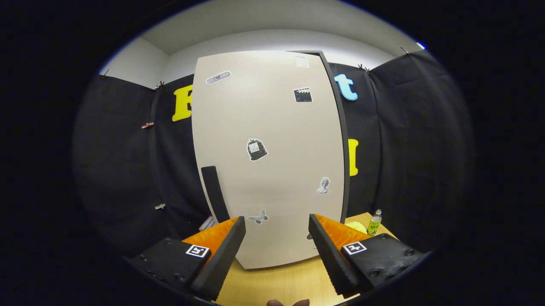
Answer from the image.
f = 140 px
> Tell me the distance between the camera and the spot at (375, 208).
87.6 cm
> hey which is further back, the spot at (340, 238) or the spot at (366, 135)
the spot at (366, 135)
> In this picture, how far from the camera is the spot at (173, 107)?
72.7 cm
